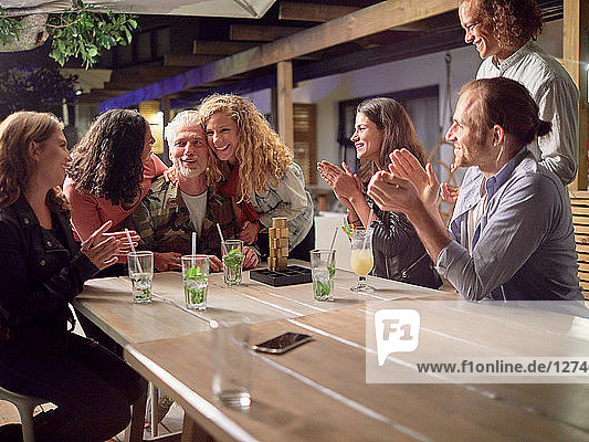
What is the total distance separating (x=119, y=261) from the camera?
8.55ft

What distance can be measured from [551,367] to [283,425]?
546 millimetres

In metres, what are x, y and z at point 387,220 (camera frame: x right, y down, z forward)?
(0.42, 0.00, 2.95)

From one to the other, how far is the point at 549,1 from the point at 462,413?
13.4 ft

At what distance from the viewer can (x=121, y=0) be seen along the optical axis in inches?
147

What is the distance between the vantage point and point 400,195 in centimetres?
184

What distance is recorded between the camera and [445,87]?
25.6ft

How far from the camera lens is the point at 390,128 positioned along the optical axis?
3.04 meters

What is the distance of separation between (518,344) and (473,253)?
49cm

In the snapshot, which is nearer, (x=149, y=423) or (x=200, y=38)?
(x=149, y=423)

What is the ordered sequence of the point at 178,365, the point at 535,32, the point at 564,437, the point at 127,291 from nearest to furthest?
the point at 564,437 < the point at 178,365 < the point at 127,291 < the point at 535,32

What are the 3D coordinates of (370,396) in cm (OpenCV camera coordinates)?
(13, 30, 112)

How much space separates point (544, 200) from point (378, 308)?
21.1 inches

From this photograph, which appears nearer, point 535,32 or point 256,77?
point 535,32

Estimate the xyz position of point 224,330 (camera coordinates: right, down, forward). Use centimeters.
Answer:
(-12, 19, 114)

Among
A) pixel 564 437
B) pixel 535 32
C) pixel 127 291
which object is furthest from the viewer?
pixel 535 32

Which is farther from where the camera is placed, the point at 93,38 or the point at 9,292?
the point at 93,38

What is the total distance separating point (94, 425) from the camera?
1.82 meters

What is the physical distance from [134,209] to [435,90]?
5.99m

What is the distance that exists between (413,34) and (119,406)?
4.81m

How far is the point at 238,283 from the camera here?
2286 mm

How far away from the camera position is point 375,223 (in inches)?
117

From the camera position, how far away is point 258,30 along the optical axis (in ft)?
19.5
